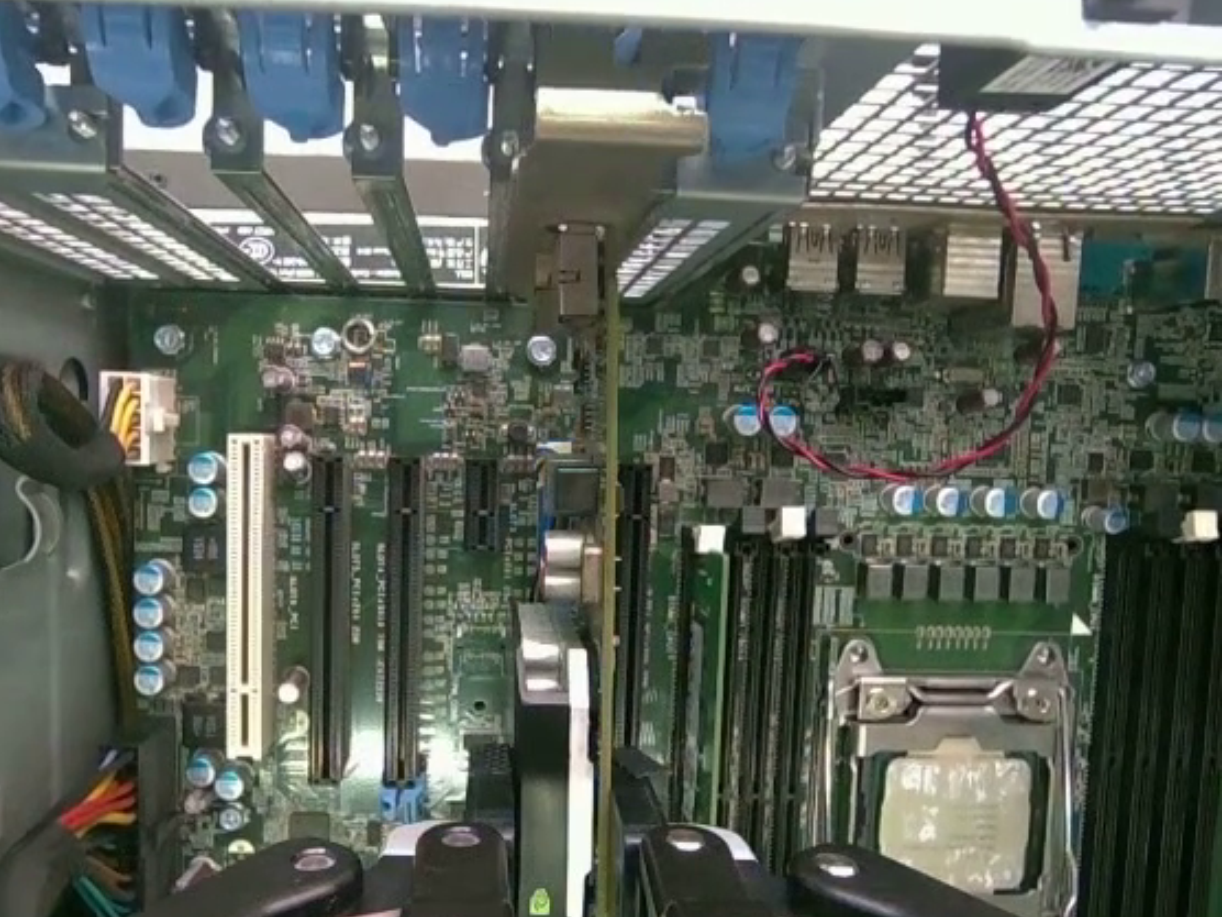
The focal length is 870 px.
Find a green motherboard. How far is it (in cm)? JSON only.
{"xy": [451, 401], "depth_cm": 23.7}
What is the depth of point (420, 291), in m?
0.230
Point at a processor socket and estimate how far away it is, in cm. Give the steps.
Pixel: (954, 799)
Opposite edges: (826, 780), (1072, 786)
Apparent size = √((1072 − 826)² + (786 − 780)²) = 246 px
Actual size ≈ 7.2 cm
Depth = focal length × actual size ÷ apparent size = 870 × 7.2 ÷ 246 = 25.5 cm
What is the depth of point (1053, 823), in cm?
24.7
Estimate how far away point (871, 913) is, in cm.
8.9
